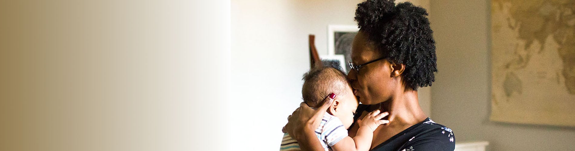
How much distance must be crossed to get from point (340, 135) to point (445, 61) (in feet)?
9.53

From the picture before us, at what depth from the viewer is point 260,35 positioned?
3613 millimetres

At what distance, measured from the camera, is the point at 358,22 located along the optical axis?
1.35 metres

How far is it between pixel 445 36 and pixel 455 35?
12 cm

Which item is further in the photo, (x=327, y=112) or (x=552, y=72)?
(x=552, y=72)

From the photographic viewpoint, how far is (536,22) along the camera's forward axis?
3.16m

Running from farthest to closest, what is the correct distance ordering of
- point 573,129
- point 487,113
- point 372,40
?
point 487,113 → point 573,129 → point 372,40

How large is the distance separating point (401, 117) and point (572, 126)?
86.1 inches

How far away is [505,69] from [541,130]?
0.47 metres

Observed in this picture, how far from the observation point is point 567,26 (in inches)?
116

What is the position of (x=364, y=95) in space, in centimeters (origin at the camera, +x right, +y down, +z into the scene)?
(21, 6, 136)

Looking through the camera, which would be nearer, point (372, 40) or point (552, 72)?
point (372, 40)

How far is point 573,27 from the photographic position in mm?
2918

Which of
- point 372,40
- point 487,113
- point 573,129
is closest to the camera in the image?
point 372,40

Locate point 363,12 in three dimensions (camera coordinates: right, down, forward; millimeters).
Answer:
(200, -166, 1306)

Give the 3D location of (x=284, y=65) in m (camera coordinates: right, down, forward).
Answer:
(-0.02, -0.07, 3.75)

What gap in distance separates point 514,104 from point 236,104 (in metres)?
1.92

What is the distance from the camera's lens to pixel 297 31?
3766 mm

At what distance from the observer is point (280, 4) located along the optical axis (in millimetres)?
3689

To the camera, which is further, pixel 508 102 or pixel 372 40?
pixel 508 102

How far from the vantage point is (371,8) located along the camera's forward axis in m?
1.29

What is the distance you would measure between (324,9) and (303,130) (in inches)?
106

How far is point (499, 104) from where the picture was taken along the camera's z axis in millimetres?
3484
